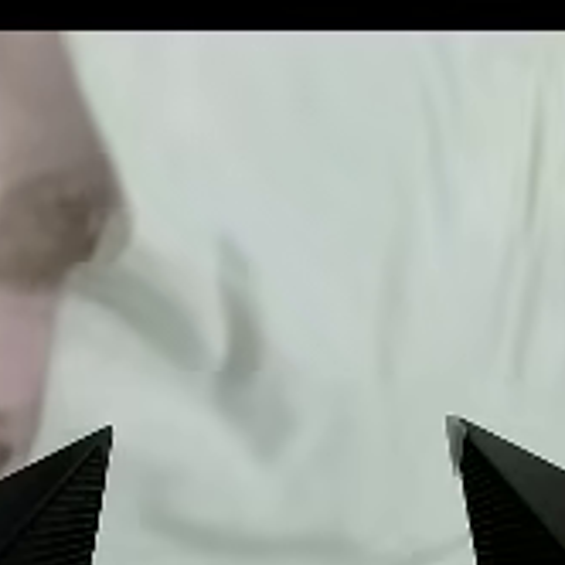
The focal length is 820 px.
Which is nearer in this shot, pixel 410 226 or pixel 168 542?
pixel 168 542

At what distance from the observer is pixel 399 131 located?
377 mm

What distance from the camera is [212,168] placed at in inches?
11.00

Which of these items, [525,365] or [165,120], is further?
[525,365]

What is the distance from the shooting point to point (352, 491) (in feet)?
1.296

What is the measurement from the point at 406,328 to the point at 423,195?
0.220 ft

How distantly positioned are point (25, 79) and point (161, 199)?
0.199ft

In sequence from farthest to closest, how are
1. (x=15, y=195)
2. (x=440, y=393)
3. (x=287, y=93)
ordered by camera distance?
(x=440, y=393)
(x=287, y=93)
(x=15, y=195)

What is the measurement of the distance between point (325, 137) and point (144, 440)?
0.459ft

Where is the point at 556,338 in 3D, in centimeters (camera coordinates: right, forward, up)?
(20.6, 61.6, -4.2)

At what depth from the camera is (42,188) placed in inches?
8.81

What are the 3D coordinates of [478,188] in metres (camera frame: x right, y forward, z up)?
(0.108, 0.457, 0.052)

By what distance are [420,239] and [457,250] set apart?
46mm

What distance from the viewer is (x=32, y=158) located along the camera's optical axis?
220mm

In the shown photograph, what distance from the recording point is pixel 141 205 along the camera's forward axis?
0.255 meters

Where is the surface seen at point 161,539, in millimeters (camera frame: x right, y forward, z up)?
(-43, 287, -92)

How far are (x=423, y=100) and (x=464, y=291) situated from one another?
0.402ft

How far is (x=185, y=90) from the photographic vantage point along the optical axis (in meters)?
0.263

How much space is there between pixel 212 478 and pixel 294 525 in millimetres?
68

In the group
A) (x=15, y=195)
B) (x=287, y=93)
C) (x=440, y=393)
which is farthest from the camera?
(x=440, y=393)

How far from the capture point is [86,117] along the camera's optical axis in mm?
233

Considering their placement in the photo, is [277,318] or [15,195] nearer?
[15,195]

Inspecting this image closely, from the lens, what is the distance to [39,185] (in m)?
0.223
